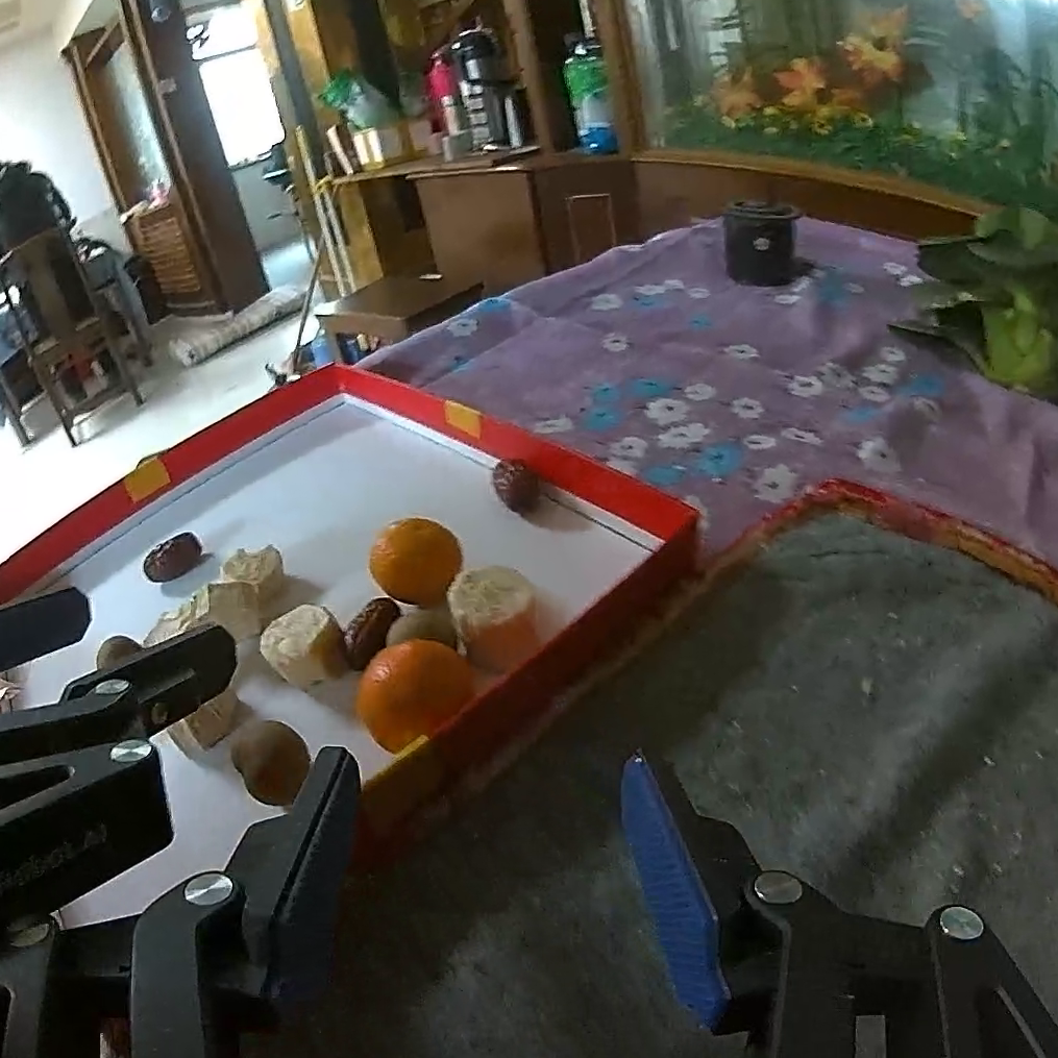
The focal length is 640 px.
Looking at the picture, what's the actual width of the orange located at (414,687)?
approximately 3.3 centimeters
Tell me the distance between the camera and the orange located at (414,687).
approximately 17.4 centimeters
